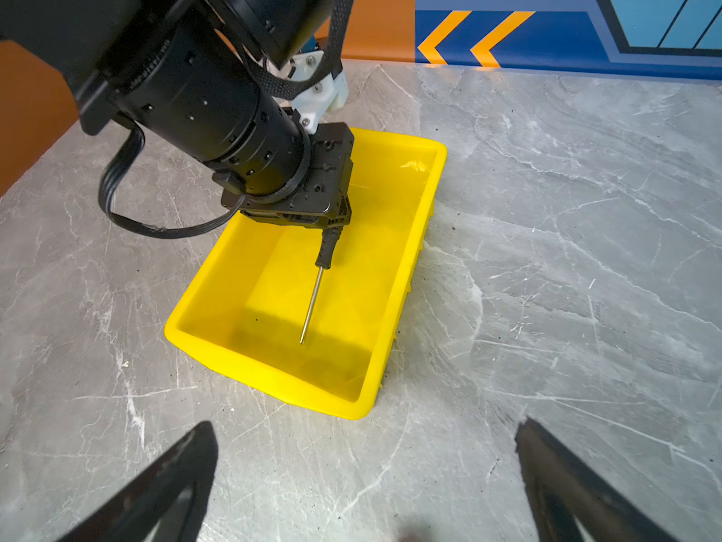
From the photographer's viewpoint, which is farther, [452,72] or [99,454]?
[452,72]

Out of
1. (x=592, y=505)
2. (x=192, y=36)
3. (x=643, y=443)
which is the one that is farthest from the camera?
(x=643, y=443)

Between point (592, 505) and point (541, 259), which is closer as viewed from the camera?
point (592, 505)

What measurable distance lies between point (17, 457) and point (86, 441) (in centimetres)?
7.1

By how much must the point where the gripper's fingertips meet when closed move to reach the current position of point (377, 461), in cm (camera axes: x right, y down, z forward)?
(1.0, 9.6, 15.5)

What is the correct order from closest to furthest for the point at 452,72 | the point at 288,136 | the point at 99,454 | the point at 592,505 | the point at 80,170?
the point at 592,505
the point at 288,136
the point at 99,454
the point at 452,72
the point at 80,170

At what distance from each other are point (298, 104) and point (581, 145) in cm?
33.8

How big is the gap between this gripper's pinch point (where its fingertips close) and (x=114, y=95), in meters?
0.165

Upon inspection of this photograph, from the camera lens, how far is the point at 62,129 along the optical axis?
0.605 m

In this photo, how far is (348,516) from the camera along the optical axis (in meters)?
0.238

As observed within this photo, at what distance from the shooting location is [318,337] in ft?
0.988

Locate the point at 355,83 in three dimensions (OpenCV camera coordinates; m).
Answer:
(-0.008, -0.279, 0.480)

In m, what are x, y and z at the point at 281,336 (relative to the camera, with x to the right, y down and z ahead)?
(-0.080, 0.061, 0.308)

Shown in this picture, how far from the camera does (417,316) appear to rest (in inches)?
11.74

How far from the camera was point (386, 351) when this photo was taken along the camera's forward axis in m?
0.213

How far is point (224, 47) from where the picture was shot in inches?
5.73

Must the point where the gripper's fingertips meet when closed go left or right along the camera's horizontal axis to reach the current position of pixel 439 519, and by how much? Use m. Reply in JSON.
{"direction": "right", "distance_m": 0.056}

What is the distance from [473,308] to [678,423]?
0.547 ft

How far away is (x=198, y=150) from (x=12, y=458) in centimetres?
36.9

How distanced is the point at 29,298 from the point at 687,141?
0.809 meters

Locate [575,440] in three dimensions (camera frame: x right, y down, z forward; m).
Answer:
(0.167, 0.123, 0.234)

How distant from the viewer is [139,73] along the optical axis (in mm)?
127

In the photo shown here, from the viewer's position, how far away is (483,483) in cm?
23.2

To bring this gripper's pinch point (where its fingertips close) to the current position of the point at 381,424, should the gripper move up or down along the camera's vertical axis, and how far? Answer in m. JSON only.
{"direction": "down", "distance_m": 0.073}

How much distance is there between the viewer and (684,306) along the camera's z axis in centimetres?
26.1

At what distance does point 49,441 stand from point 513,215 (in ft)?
1.702

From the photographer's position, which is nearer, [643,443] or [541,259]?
[643,443]
